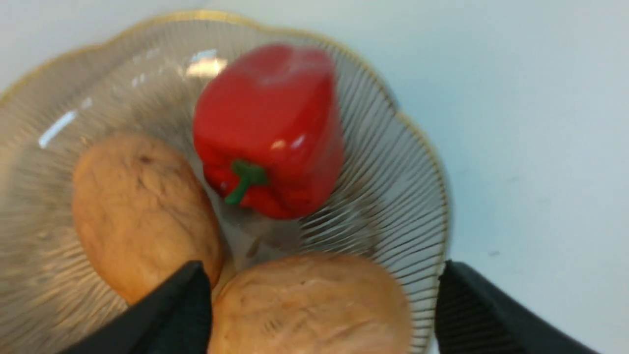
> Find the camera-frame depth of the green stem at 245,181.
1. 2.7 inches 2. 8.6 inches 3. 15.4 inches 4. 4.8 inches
2.
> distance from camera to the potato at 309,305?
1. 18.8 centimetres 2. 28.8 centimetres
1.
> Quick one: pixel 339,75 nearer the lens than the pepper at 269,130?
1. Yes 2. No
2.
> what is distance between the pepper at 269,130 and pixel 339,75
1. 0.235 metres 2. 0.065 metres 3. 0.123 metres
3.
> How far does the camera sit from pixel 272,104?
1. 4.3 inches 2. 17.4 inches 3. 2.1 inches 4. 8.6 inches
4.
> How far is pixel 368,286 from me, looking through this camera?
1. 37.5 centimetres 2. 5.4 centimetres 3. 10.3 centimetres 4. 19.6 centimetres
4.
